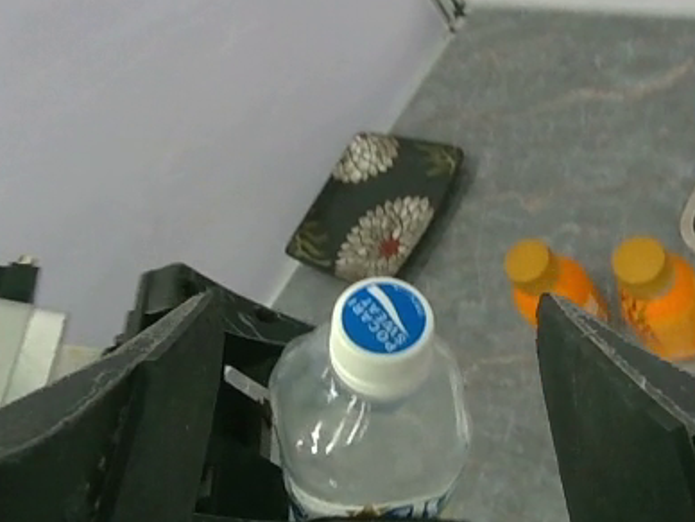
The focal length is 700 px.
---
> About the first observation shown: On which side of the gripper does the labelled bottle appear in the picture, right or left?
Right.
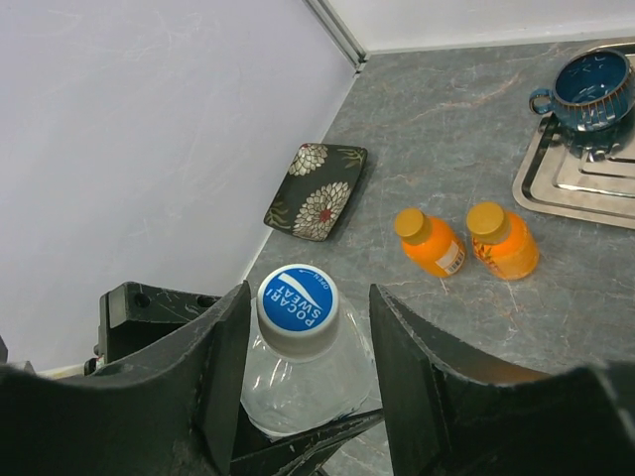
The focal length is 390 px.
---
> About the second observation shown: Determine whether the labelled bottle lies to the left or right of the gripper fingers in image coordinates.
Right.
